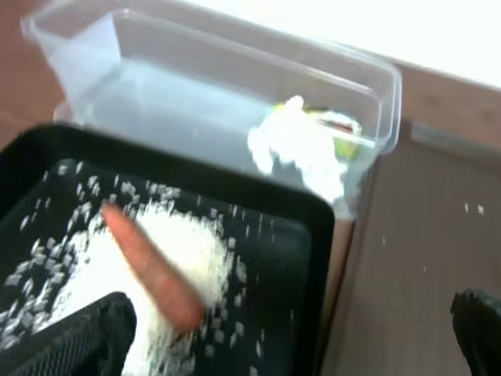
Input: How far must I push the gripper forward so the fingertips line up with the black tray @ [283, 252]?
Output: 176 mm
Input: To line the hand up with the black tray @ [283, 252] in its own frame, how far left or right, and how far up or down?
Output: 7 mm to the left and 112 mm down
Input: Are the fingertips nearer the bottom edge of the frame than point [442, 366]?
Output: no
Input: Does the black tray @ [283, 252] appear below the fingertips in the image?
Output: no
